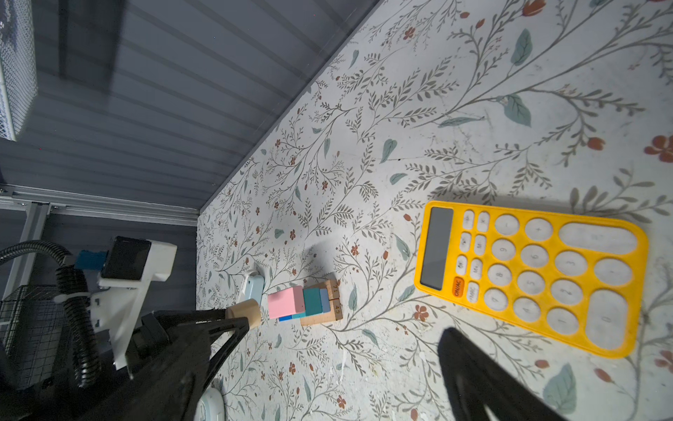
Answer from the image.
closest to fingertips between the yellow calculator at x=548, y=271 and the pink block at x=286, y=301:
The yellow calculator.
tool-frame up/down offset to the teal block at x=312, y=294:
0.15 meters down.
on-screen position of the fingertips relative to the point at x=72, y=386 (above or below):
Above.
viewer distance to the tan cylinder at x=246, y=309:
0.27 meters.
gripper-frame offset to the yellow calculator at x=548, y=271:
0.17 meters to the right, then 0.03 meters down, then 0.07 meters forward.
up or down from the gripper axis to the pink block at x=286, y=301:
Down.
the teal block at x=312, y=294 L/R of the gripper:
Left.
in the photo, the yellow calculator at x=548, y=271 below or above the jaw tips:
Above.
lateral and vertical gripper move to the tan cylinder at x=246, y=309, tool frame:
0.09 meters to the left, then 0.13 meters down.
